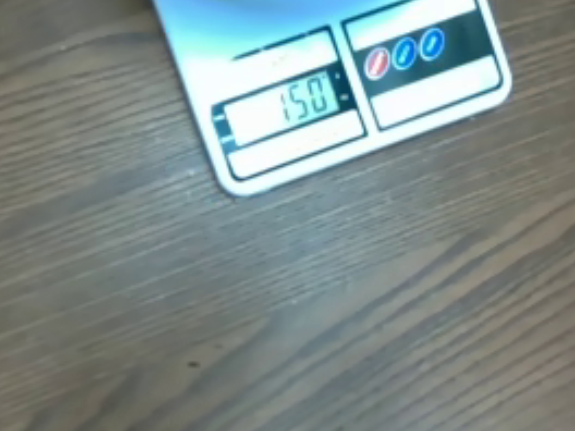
In this image, the depth of the point at (290,397) is roughly 33.9 cm.
Measured in 3D, the distance from the point at (377,140) to the point at (210,210) is 8.7 cm.
The distance from the camera to the point at (377,140) is 34.1 cm.
The distance between the lens and the point at (164,159) is 34.4 cm.
The estimated distance from the point at (38,366) to the point at (290,397) is 12.0 cm.
